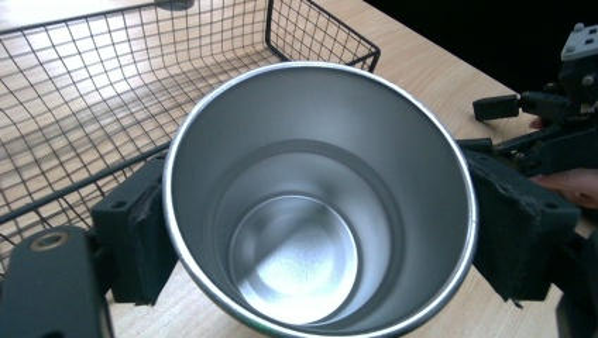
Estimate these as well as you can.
- Quick one: depth of the surface at (511,111)?
- 31.5 centimetres.
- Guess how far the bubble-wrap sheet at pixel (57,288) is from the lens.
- Bubble-wrap sheet not visible.
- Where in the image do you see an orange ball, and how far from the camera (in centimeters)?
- No orange ball visible.
